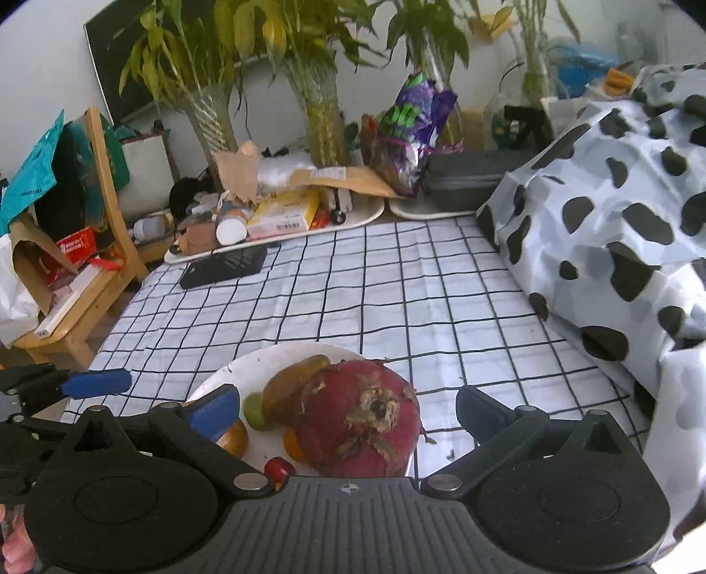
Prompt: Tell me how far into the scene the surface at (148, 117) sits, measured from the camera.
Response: 94.9 cm

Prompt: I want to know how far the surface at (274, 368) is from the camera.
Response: 29.8 cm

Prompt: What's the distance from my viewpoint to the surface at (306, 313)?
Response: 38.0 cm

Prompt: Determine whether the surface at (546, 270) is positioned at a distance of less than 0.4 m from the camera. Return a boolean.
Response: true

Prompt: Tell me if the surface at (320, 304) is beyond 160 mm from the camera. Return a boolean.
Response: true

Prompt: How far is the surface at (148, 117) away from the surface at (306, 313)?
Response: 118.2 cm

